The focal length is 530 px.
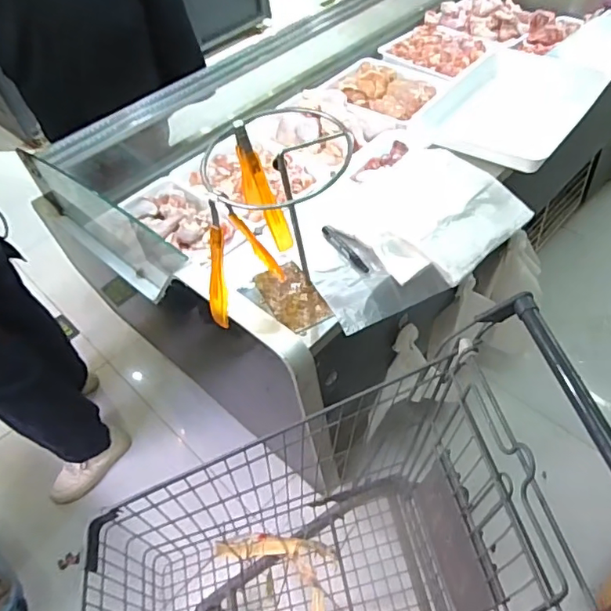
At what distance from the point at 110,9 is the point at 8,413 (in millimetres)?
1008

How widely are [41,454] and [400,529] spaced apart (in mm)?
1288

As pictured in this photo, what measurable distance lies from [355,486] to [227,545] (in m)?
0.270

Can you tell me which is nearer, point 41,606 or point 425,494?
point 425,494

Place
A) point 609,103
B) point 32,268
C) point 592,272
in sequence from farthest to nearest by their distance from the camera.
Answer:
point 32,268 > point 592,272 > point 609,103

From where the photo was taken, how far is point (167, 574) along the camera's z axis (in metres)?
1.008

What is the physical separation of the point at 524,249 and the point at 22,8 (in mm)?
1316

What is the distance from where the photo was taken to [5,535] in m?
1.543

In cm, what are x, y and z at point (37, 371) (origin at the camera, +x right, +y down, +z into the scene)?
(-68.3, 17.2, 143.4)

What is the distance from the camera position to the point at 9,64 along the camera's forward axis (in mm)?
1352

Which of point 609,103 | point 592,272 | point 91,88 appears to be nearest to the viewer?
point 91,88

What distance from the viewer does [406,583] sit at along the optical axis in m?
0.969

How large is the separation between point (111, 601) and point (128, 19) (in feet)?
4.208

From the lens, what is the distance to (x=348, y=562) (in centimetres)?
100.6

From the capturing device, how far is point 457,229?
36.10 inches

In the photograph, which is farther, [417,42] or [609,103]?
[417,42]

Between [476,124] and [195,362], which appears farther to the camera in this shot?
[195,362]

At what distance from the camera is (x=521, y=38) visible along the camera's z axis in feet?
6.164

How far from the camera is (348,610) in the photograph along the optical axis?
3.130 ft

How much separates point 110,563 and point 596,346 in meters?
1.668

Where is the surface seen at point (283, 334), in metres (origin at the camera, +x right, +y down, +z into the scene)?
(-0.030, 0.044, 0.792)

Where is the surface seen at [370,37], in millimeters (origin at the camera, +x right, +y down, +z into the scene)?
(248, -1006, 1972)

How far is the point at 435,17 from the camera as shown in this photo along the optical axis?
2011mm
